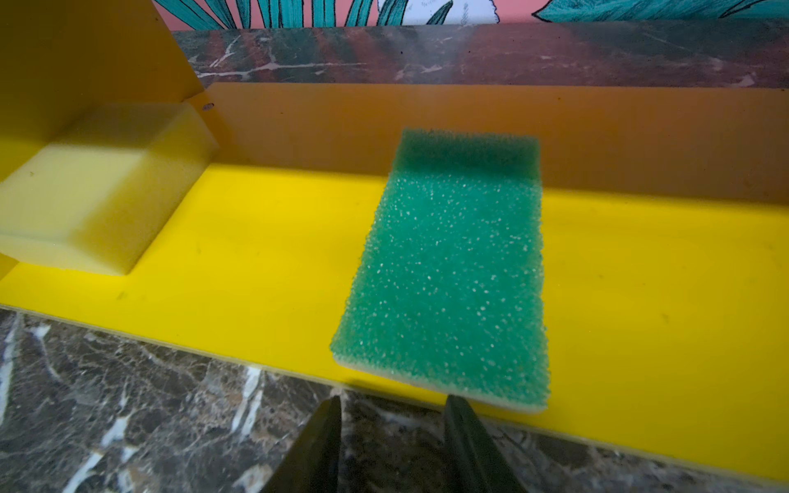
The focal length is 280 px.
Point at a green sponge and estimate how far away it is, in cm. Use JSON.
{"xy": [442, 327], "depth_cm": 9.0}
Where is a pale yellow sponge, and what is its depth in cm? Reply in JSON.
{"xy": [88, 201], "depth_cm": 12.8}
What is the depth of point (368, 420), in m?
0.107
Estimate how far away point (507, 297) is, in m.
0.093
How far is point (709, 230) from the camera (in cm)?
12.2
